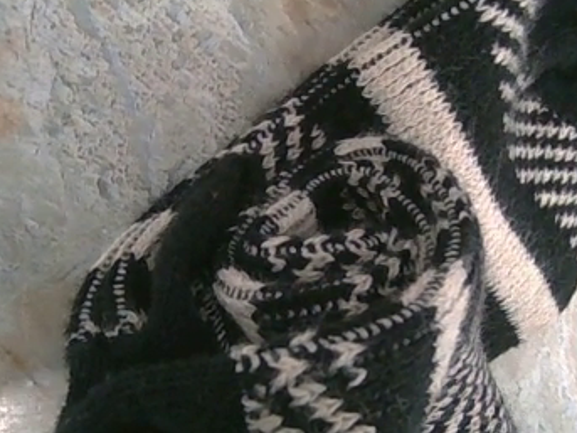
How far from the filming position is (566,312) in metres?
0.171

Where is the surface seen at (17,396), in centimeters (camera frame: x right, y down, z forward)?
(-4.1, 2.7, 10.1)

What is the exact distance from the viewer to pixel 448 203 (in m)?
0.085

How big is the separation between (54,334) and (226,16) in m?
0.055

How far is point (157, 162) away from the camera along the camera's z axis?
0.334 ft

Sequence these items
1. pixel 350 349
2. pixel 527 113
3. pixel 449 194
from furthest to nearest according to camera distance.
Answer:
pixel 527 113 > pixel 449 194 > pixel 350 349

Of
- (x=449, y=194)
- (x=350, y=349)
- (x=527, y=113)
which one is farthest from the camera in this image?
(x=527, y=113)

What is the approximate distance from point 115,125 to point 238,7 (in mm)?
26

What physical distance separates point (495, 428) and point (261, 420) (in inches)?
1.96

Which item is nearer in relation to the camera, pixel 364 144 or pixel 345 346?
pixel 345 346

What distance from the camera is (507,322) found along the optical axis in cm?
12.8

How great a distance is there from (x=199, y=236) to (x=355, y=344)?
0.107 ft

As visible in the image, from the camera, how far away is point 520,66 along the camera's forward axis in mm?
105

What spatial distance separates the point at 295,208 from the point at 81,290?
3.4cm

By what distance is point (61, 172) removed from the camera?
9.5 cm

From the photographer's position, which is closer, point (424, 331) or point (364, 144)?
point (424, 331)

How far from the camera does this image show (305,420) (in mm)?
64

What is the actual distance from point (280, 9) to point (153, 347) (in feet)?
0.183

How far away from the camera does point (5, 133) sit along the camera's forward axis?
9.0cm

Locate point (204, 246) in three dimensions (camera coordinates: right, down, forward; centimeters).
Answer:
(-1.1, 0.4, 9.0)

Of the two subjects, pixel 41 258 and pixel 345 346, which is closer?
pixel 345 346

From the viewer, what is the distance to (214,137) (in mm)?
105

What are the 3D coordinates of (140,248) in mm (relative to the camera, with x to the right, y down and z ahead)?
(-21, 5, 97)
